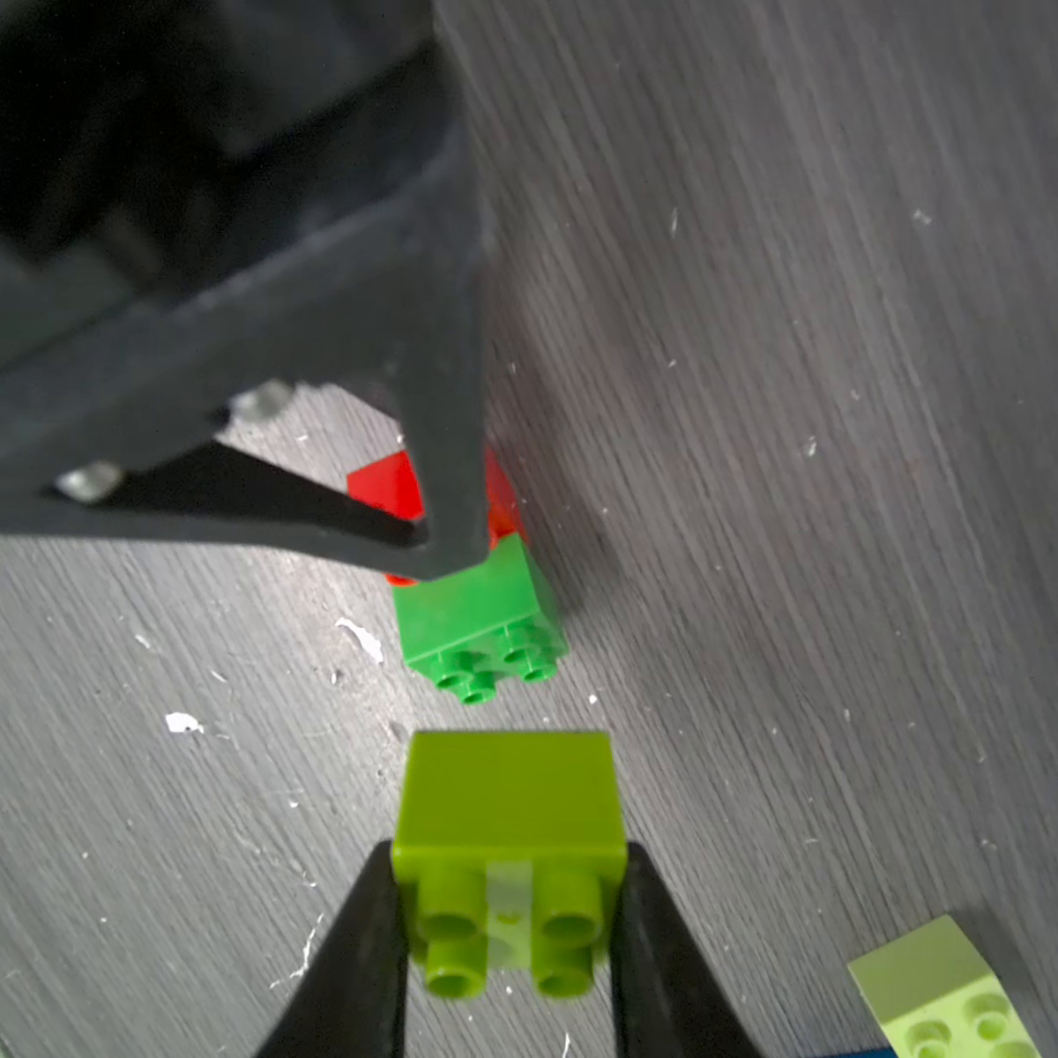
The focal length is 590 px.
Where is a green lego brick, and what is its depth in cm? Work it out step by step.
Location: (511, 824)
Edges: (392, 865), (624, 865)
Apparent size = 624 − 392 = 232 px
Physical size ≈ 3.1 cm
Depth = focal length × physical size ÷ apparent size = 590 × 3.1 ÷ 232 = 7.9 cm
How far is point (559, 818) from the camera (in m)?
0.082
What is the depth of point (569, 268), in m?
0.145
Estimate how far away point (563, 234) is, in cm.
14.3
